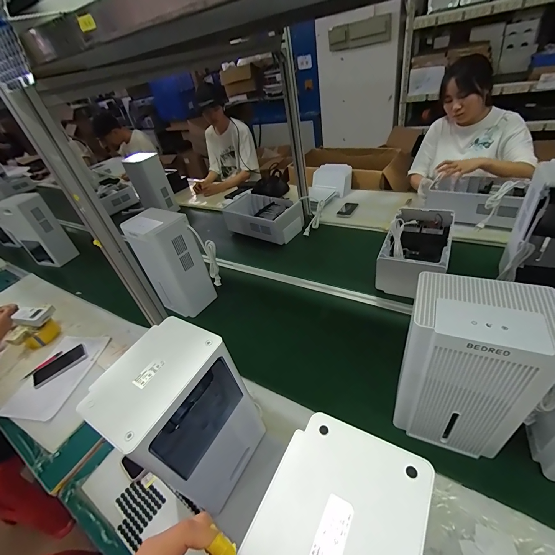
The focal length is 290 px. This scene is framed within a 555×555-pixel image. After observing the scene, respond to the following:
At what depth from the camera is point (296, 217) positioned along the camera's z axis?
1.33m

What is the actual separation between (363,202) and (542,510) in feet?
4.04

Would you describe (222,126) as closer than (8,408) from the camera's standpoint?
No

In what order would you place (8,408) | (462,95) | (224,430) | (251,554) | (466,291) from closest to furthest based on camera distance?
(251,554)
(466,291)
(224,430)
(8,408)
(462,95)

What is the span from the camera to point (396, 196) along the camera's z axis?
1.43 meters

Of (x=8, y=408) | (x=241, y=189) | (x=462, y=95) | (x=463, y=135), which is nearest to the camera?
(x=8, y=408)

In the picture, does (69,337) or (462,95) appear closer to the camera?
(69,337)

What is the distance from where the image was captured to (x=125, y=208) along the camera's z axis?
2.07 meters

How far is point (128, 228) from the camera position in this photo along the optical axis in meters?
0.91

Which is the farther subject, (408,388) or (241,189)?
(241,189)

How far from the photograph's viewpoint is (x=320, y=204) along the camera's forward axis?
4.626 feet

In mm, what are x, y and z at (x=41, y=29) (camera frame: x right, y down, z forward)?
(-320, -337, 395)

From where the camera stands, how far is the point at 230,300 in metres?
1.06

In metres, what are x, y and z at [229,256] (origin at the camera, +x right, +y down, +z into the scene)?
(-0.239, -0.103, 1.437)

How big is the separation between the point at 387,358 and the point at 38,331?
3.974 feet

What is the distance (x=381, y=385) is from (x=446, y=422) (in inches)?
14.47

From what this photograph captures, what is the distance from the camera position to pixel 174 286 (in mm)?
1009

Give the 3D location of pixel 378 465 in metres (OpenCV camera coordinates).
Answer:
(0.106, 0.195, 0.303)

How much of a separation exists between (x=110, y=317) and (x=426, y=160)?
64.04 inches

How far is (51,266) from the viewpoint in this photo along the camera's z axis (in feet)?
5.29

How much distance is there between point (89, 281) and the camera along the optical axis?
1.71m

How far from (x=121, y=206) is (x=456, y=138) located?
2057mm

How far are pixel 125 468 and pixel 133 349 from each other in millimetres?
387
